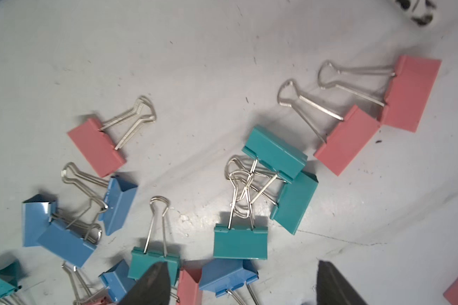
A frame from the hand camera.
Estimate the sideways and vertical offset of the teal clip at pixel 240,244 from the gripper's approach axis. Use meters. 0.003 meters left, 0.090 meters down
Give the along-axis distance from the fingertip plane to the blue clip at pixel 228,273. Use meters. ~0.084 meters
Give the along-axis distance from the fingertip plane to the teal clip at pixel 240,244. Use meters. ~0.093 meters
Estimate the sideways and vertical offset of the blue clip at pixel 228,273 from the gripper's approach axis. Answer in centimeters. 1.4 centimeters left, 11.7 centimeters down
